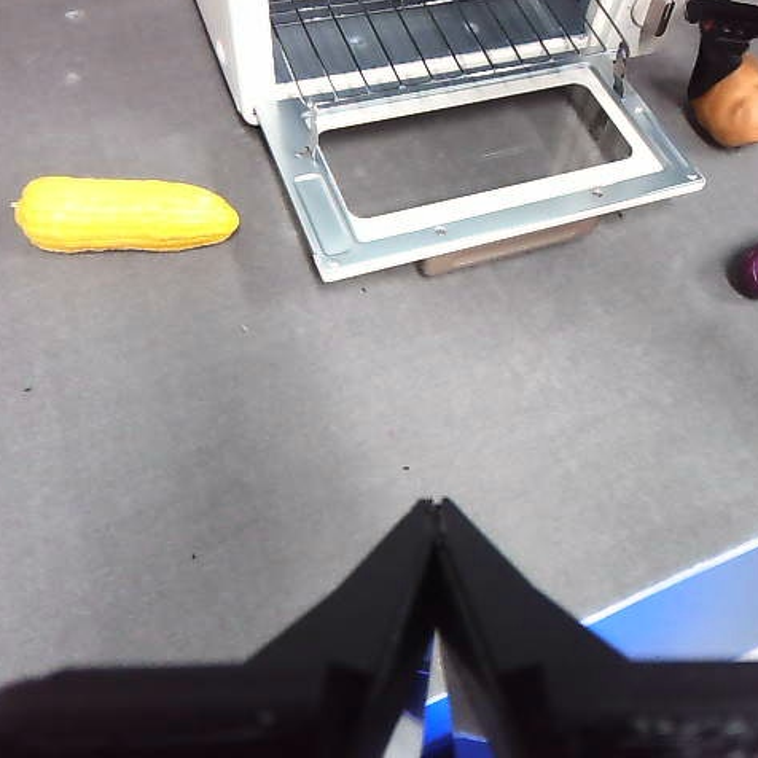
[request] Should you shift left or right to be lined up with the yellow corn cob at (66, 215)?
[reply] Left.
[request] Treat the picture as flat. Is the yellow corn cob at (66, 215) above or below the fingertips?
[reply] Above.
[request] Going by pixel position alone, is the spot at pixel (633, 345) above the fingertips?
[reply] Yes.
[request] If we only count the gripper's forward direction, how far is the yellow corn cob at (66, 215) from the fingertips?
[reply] Roughly 0.359 metres.
